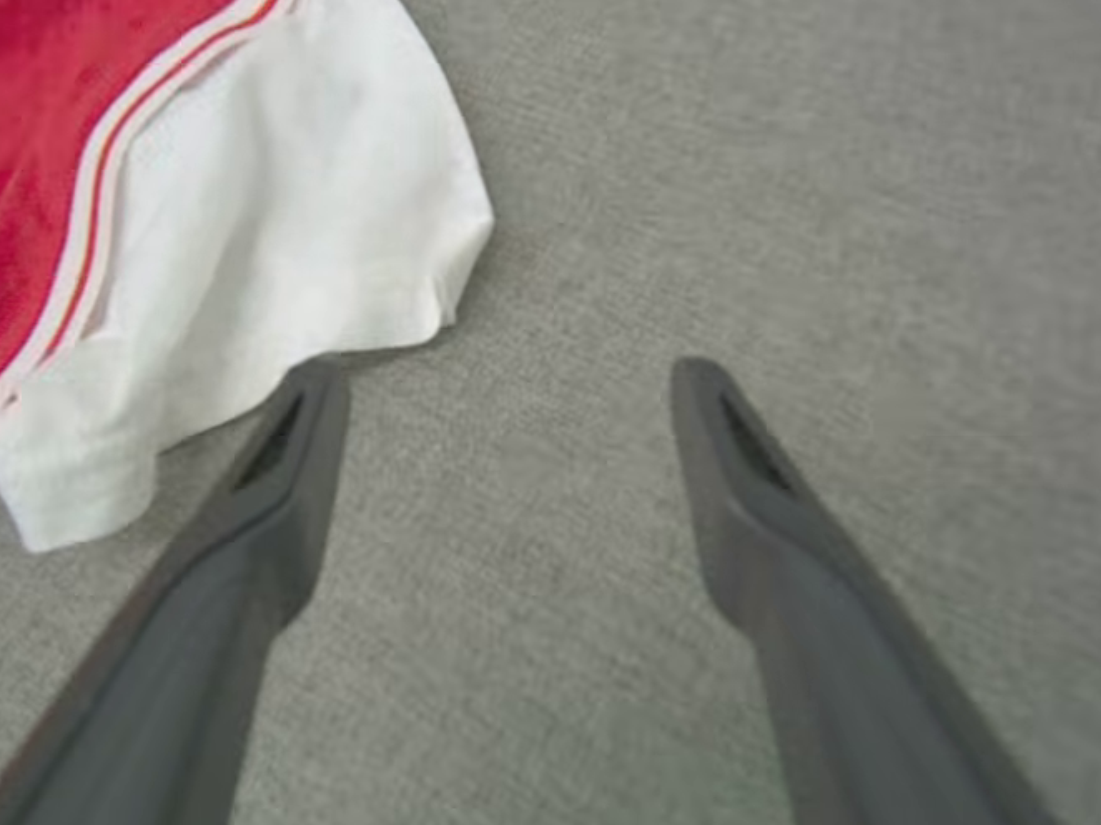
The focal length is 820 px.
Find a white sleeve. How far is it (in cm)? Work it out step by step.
Pixel: (305, 212)
Edge pixels: (22, 535), (437, 66)
Apparent span = √((437 - 22)² + (535 - 66)²) = 626 px
True span ≈ 12.9 cm
Distance from the camera = focal length × true span / apparent span = 820 × 12.9 / 626 = 16.9 cm
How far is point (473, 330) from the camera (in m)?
0.17
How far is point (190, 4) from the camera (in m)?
0.21
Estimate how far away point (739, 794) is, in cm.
13.0
